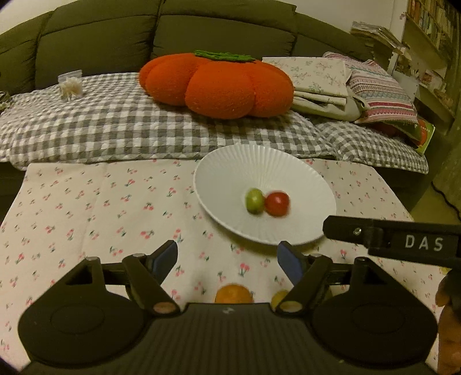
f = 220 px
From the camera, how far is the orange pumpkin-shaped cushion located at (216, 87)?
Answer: About 34.2 centimeters
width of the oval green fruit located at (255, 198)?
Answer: About 2.6 centimeters
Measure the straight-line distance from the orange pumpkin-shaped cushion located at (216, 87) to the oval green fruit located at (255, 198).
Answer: About 20.5 centimeters
